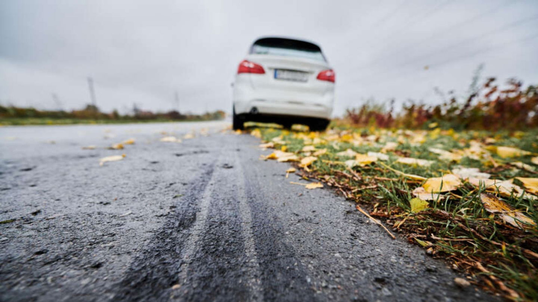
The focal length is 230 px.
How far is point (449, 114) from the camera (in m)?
5.87
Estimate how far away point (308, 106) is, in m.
3.78
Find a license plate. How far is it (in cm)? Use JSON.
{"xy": [291, 75], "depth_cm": 371.0}
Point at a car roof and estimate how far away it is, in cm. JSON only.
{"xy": [287, 42], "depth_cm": 417.6}
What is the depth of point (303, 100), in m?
3.75
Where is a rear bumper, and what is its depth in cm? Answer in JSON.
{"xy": [282, 102], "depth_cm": 370.4}
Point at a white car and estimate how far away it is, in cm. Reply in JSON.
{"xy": [284, 85], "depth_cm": 369.8}
